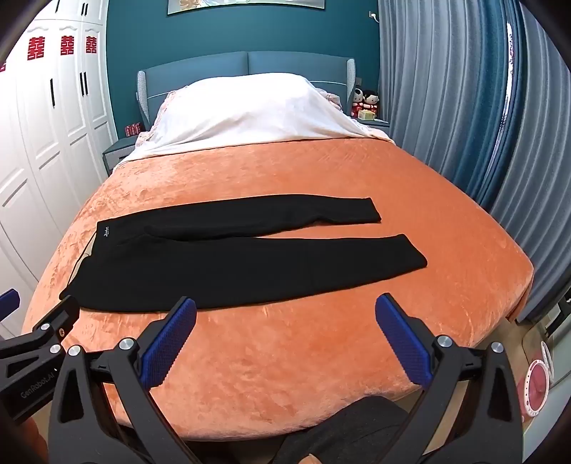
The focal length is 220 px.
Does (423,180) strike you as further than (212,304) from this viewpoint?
Yes

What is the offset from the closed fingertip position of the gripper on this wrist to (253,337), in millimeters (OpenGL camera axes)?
(-53, -143, -215)

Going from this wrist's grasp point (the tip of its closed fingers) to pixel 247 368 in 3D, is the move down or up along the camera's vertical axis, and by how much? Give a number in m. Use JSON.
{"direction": "down", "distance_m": 0.181}

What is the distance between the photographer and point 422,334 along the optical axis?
0.239 ft

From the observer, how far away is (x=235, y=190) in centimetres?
73.2

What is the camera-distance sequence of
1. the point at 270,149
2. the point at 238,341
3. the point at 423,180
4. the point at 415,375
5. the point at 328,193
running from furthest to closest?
the point at 270,149 → the point at 423,180 → the point at 328,193 → the point at 238,341 → the point at 415,375

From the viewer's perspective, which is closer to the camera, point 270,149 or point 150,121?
point 270,149

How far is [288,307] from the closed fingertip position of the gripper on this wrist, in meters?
0.281

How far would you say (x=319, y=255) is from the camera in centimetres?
48.0

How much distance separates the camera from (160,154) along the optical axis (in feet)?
3.498

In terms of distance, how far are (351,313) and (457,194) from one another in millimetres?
840

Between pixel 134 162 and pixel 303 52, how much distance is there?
5.515ft

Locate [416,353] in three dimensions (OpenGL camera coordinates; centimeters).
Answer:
(5.4, -5.0, -6.7)

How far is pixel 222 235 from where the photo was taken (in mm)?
519

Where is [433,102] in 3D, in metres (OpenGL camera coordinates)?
(1.162, 1.007, -1.189)

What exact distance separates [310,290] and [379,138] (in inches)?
50.66

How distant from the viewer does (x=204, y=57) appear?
1.343m

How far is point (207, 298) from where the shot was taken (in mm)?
394

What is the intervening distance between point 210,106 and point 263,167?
0.613 metres

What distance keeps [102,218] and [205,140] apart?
71.2 cm

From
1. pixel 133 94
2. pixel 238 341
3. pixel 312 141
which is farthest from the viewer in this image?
pixel 133 94

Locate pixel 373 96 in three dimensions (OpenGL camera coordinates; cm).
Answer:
(94.0, 141.7, -183.5)

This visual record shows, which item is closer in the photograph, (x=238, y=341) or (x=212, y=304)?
(x=238, y=341)

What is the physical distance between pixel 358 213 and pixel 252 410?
55.1cm

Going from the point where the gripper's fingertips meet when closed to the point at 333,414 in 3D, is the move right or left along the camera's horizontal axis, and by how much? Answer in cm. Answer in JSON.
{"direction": "right", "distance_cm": 7.3}

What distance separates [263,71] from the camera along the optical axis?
1510 mm

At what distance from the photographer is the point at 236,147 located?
108.5 cm
